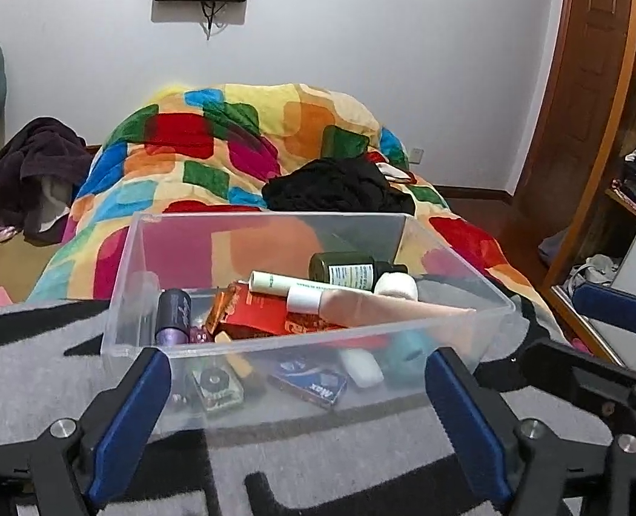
For this image, is the dark green bottle at x=347, y=266 less than 0.47 m away from the camera? Return a boolean.
true
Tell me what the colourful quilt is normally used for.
It is normally used to keep someone warm in bed.
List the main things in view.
A clear plastic bin, bottles, tubes, small packages, a colourful quilt, dark clothes, a wooden door, shelves and gripper jaws.
distance camera the black garment at x=337, y=186
(in m) A rough figure will do. Number only.
0.75
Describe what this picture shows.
A clear plastic bin holding bottles, tubes and small packages sits on a grey and black patterned fabric between gripper jaws, with a heap of colourful patchwork bedding behind it in a room.
